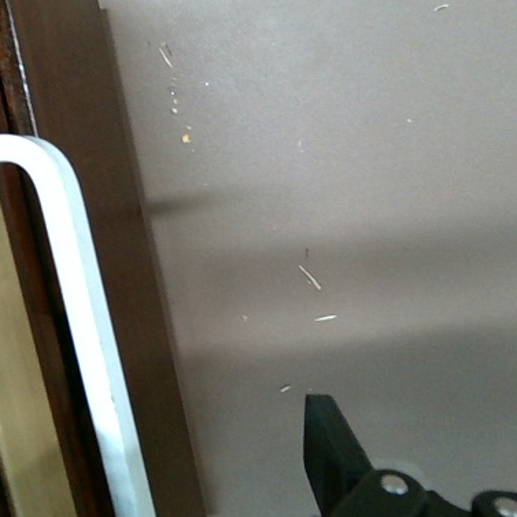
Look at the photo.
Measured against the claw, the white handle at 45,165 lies left.
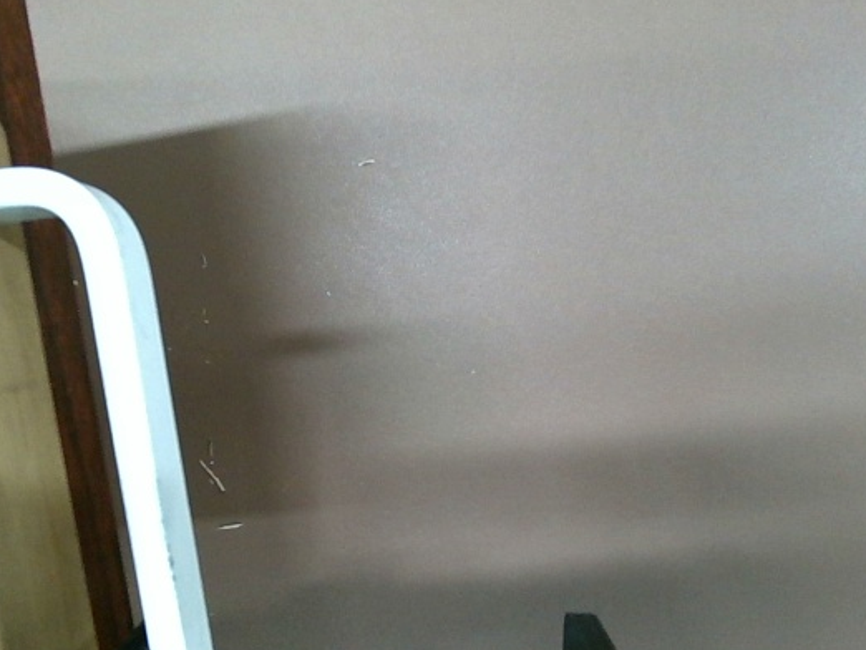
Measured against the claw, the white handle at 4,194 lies left.
